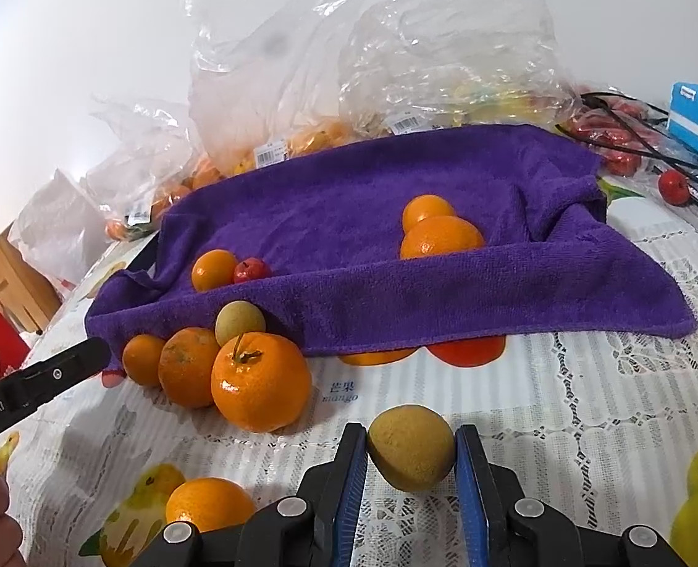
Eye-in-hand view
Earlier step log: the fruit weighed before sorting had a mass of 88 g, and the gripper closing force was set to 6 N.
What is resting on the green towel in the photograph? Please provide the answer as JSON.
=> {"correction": "The towel is purple, not green.", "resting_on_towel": "several orange fruits and a small red fruit"}
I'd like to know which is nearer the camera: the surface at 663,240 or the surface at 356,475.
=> the surface at 356,475
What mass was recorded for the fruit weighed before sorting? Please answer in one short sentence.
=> The recorded mass of the fruit was 88 g.
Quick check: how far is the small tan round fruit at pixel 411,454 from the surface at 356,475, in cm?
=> approximately 1.8 centimeters
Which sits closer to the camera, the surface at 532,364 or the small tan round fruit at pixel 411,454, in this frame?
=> the small tan round fruit at pixel 411,454
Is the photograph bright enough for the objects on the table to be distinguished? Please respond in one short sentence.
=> Yes, the scene is brightly lit and the objects on the table are easy to distinguish.
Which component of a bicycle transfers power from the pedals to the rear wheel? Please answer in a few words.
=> The chain, in most bicycles.
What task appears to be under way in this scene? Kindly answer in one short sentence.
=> A gripper appears to be picking up or moving fruit on a table.
